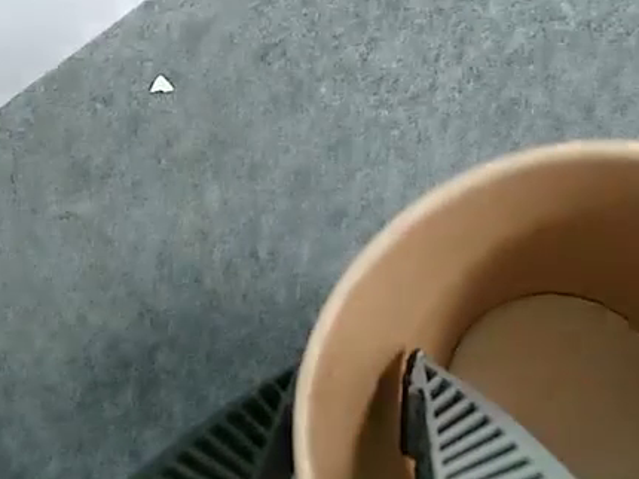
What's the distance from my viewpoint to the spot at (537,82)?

Approximately 29.8 centimeters.

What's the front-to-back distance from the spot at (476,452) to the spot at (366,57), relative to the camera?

Approximately 22.1 centimeters.

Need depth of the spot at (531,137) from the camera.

Approximately 29.2 centimeters.

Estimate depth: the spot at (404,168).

Approximately 30.2 centimeters.

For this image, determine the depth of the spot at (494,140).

Approximately 29.5 centimeters.

